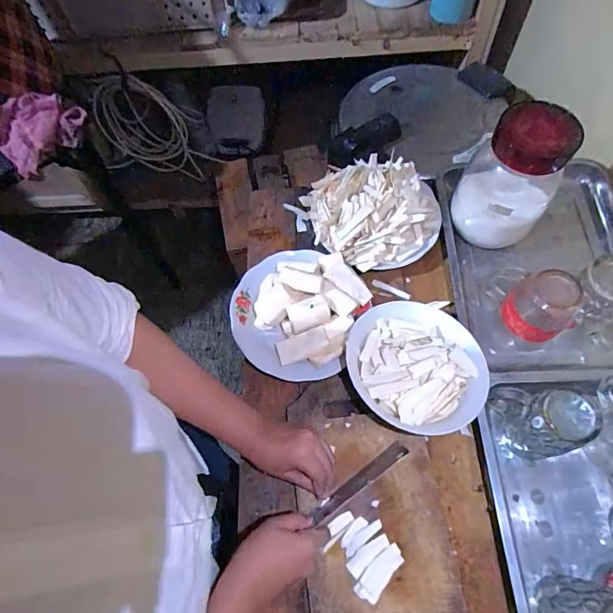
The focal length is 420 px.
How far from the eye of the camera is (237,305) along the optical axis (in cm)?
64.4

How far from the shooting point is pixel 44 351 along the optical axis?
0.243 metres

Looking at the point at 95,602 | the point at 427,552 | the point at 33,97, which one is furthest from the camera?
the point at 33,97

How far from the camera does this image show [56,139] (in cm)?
91.4

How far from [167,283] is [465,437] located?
1.596 m

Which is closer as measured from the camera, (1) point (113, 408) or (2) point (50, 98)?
(1) point (113, 408)

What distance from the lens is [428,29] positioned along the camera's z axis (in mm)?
1055

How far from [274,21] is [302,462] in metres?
1.061

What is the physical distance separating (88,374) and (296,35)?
107.2 centimetres

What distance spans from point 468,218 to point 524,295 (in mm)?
172

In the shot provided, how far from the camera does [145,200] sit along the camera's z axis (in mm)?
1649

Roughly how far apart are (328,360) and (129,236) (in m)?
1.470

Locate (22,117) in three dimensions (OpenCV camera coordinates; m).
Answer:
(-0.611, -0.406, 0.892)

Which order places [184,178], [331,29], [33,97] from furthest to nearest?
[184,178] > [331,29] > [33,97]

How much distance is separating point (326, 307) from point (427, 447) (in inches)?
9.11

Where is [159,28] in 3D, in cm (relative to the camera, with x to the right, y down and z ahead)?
(-40.4, -76.5, 114.8)

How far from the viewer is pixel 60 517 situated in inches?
8.08

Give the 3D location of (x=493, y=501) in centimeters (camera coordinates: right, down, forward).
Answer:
(24.0, 25.1, 54.8)

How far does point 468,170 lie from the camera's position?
0.682 metres

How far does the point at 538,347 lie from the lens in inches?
24.86

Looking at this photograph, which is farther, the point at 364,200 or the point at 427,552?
the point at 364,200

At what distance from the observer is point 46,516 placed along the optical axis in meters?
0.200

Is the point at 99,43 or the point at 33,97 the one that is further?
the point at 99,43
